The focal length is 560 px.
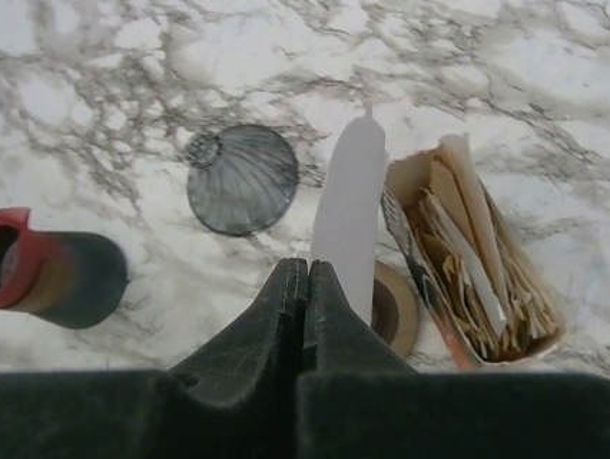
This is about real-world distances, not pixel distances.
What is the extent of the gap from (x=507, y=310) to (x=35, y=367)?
1.451ft

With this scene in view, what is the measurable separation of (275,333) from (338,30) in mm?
491

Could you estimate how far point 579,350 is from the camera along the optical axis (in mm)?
419

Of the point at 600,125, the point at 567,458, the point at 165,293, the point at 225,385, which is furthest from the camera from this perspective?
the point at 165,293

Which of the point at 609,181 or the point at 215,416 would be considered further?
the point at 609,181

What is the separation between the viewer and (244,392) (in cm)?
6.5

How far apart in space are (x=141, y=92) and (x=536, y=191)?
39.8 cm

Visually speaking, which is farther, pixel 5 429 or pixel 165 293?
pixel 165 293

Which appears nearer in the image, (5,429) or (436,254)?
(5,429)

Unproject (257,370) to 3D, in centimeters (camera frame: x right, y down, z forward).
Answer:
(-0.6, 1.9, 7.7)

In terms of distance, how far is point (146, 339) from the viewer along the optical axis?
1.702 feet

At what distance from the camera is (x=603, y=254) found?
0.429 metres

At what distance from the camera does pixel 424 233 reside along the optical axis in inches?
14.16

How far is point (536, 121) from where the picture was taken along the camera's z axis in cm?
46.5

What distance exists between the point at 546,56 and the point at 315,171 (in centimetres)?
22.7

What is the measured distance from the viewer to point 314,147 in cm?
51.5

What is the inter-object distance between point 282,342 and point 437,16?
49.1 centimetres

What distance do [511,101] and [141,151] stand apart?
1.170 feet

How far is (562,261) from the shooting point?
17.17 inches

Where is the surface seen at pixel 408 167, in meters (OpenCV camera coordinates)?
(0.066, -0.040, 0.353)

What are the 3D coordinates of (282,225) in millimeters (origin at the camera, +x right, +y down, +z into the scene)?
(-19, -4, 507)

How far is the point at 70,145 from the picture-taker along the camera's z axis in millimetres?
591

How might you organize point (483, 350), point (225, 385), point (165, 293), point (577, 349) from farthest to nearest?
point (165, 293) > point (577, 349) > point (483, 350) > point (225, 385)
